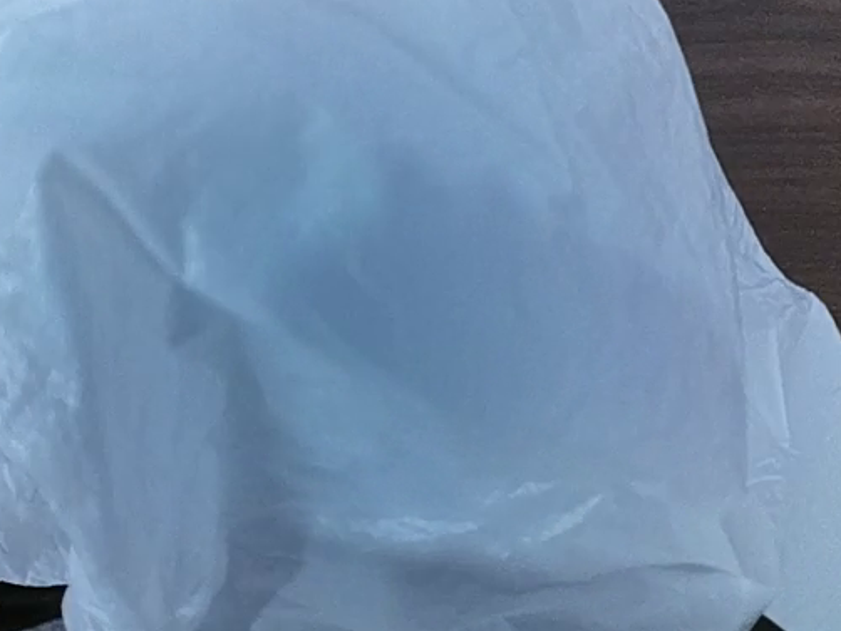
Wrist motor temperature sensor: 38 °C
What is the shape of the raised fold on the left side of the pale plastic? A pointed peak
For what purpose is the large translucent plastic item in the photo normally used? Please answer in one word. Carrying
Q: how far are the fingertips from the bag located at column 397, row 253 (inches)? 4.2
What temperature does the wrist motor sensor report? 38 °C
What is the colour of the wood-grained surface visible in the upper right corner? The wood-grained surface is dark brown.
